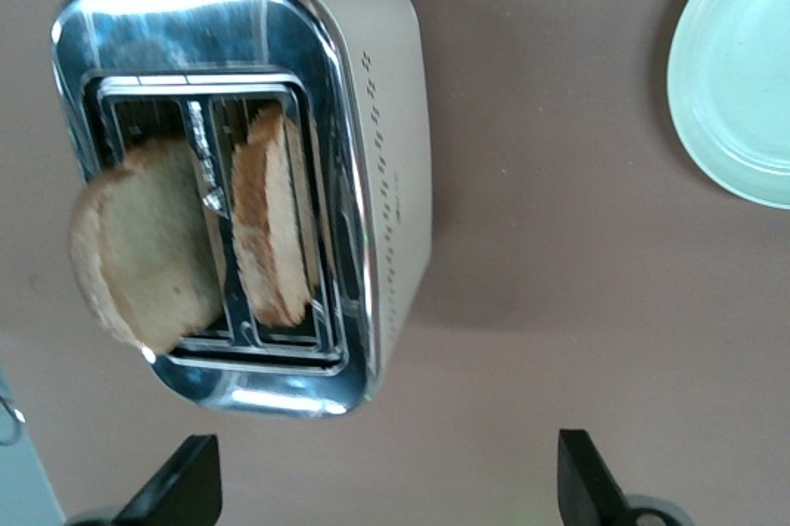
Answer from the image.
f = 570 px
the toaster @ (177, 46) left/right from fingers	Left: 103mm
planar end effector move to the mint-green plate @ (783, 64)	Right: 242mm and up: 151mm
end effector tip to the bread slice @ (140, 251) distance	180mm
TCP advance needed to reach the toaster @ (177, 46)	103mm
